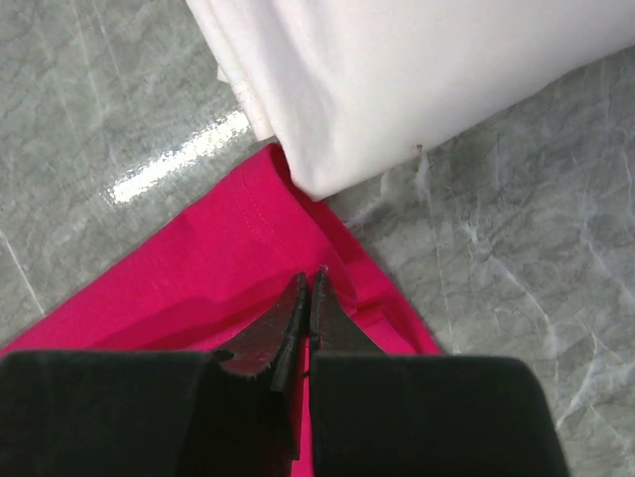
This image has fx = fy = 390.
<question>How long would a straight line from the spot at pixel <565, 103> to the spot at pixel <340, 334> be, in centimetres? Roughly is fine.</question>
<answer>About 13 cm</answer>
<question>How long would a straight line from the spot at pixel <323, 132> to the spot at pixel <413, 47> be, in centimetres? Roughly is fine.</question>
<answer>About 4 cm</answer>
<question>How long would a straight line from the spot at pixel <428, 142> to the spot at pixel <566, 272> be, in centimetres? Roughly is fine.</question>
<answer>About 9 cm</answer>
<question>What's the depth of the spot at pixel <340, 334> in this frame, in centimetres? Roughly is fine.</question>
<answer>About 9 cm</answer>
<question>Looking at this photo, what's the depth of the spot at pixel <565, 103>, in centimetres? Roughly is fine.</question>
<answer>About 15 cm</answer>
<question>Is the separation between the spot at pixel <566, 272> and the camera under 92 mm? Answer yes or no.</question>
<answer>No</answer>
